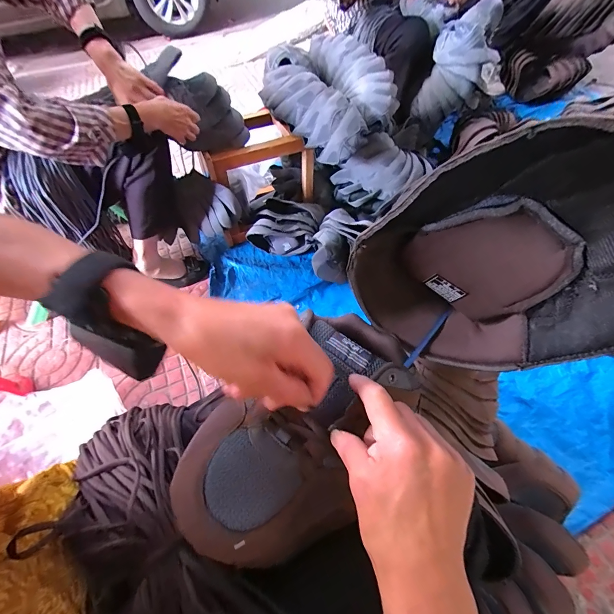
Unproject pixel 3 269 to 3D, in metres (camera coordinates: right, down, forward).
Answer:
(-0.185, -0.022, 0.198)

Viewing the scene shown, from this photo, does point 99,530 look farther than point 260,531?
Yes

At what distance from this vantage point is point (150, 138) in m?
0.704

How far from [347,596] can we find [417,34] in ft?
4.662

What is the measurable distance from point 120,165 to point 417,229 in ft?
2.348

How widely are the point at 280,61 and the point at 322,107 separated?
0.209 meters

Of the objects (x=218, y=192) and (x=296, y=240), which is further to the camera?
(x=296, y=240)

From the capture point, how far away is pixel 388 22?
1.115 metres

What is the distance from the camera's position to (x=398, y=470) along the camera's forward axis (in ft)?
0.596

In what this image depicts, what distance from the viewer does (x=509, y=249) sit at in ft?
0.670

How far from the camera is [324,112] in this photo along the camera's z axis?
2.665 feet

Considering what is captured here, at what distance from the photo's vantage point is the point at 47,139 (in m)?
0.550

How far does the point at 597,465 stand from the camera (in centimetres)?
68.2

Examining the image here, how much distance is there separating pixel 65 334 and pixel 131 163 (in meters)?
0.531

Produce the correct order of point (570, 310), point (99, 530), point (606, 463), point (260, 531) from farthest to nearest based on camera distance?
1. point (606, 463)
2. point (99, 530)
3. point (260, 531)
4. point (570, 310)

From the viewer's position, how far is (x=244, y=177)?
101.1 cm

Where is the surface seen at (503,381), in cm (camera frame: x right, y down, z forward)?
(47.0, 17.8, 77.7)

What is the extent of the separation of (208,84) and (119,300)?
33.71 inches

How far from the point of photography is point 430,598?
0.165 metres

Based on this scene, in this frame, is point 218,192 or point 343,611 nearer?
point 343,611

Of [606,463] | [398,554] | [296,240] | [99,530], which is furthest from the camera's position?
[296,240]

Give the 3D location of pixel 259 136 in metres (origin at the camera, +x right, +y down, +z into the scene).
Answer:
(-0.145, -0.521, 0.997)

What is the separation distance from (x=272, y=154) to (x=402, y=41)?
0.643 metres
